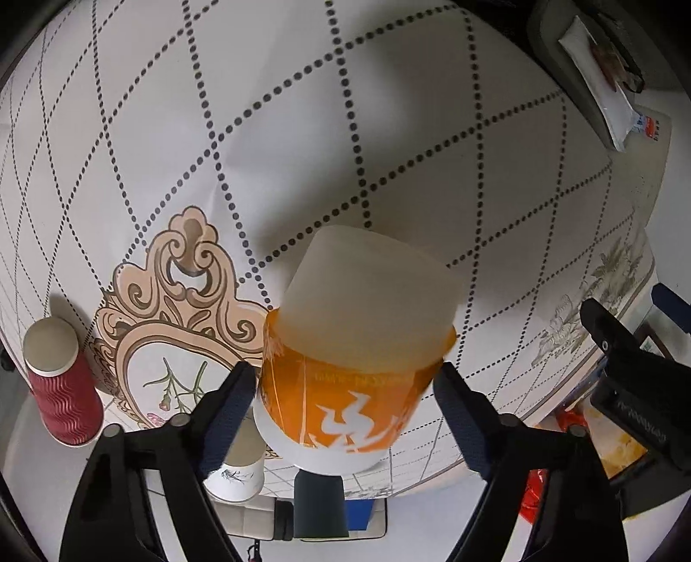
What is the distance between the patterned tablecloth @ (302,129) and the dark green cup @ (319,501), measured point to point? Roughly is fine.

approx. 364 millimeters

What depth does the camera see point (213,183) at? Roughly is fine.

approx. 100 millimeters

For the dark green cup @ (319,501) and the patterned tablecloth @ (302,129), which is farther from the camera?

the dark green cup

Is point (239,316) nearer to the camera than the orange sleeve @ (354,372), or the other way round?

the orange sleeve @ (354,372)

From the camera, how far is the white paper cup @ (235,471)? Roughly is fine.

approx. 171 millimeters

i need the depth for point (239,184)
Roughly is fine.

approx. 102 millimeters

Determine whether point (540,313) is positioned at a distance of less than 300 millimeters from the camera.

yes

how far between the orange sleeve @ (354,372) and the white paper cup @ (235,471)
Roughly is fine.

approx. 181 millimeters

